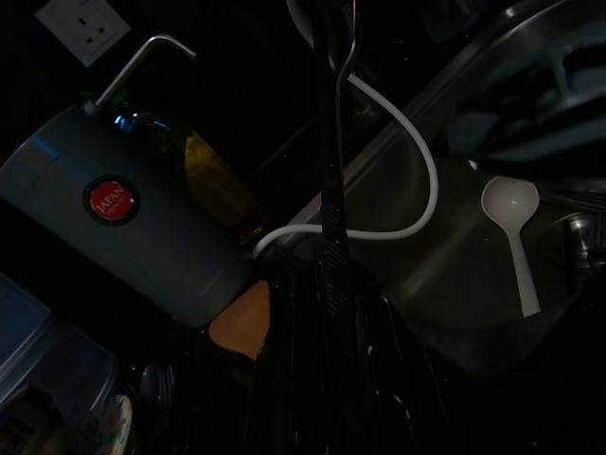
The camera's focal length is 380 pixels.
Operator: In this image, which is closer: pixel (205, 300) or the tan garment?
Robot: Can't see any tan garment
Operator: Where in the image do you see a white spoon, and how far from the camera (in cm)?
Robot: (510, 222), 54.2 centimetres
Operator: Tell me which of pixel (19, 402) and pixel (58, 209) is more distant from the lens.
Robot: Pixel (58, 209)
